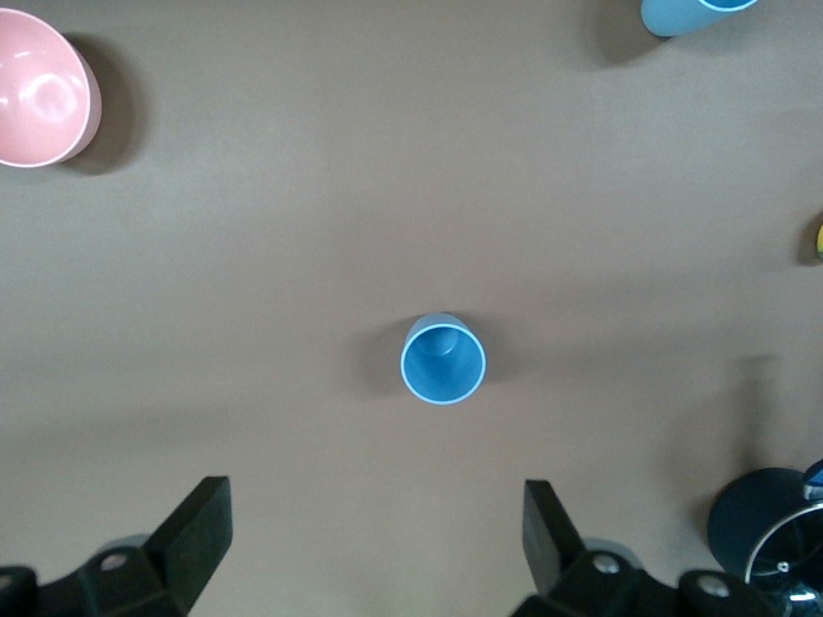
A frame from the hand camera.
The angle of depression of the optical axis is 78 deg.
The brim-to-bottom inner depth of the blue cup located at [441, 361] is 4 inches.
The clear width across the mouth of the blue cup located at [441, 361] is 3 inches.
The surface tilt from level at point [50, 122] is 7 deg.
